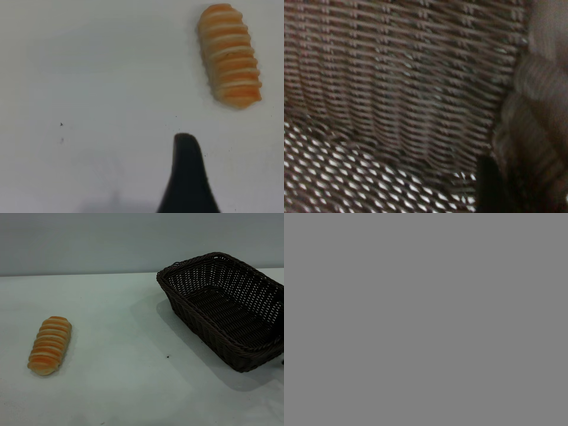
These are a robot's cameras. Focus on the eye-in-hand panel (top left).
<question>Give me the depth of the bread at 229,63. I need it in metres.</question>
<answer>0.453 metres.</answer>
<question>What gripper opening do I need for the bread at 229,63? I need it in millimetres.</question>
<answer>67 millimetres.</answer>
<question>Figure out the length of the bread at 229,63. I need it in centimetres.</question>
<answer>14.8 centimetres.</answer>
